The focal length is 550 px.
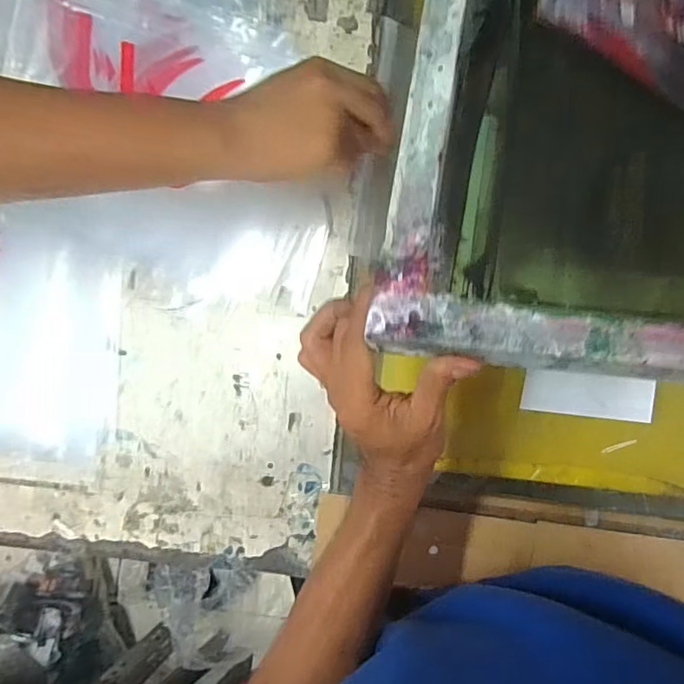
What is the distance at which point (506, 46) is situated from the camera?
1.362 ft

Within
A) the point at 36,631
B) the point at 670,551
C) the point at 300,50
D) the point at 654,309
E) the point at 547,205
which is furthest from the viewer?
the point at 36,631

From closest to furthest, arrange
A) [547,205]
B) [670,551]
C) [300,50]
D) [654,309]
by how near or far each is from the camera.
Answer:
[654,309] → [547,205] → [670,551] → [300,50]

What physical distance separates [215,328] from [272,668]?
0.976 ft

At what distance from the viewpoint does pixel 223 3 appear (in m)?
0.54

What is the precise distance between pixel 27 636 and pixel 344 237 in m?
1.19

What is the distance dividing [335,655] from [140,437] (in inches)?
11.48

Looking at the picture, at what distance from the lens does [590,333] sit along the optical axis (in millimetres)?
302

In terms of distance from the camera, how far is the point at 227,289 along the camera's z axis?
0.55 metres

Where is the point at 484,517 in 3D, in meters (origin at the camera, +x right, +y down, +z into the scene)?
(0.135, 0.165, 0.497)

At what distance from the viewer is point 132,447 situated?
570 mm

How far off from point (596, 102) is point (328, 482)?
1.298 ft

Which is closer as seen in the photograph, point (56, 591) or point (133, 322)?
point (133, 322)

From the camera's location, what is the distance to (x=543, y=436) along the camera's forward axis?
52.7 cm

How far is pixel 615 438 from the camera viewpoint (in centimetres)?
52.3

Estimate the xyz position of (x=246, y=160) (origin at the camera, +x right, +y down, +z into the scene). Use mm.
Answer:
(-62, -129, 427)

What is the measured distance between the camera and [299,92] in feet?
1.36

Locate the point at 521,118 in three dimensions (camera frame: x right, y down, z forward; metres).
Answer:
(0.135, -0.166, 0.398)

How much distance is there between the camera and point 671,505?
463 millimetres

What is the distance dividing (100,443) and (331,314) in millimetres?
311

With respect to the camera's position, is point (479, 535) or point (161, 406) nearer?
point (479, 535)

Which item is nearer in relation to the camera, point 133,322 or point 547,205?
point 547,205

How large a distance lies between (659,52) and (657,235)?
0.11 meters
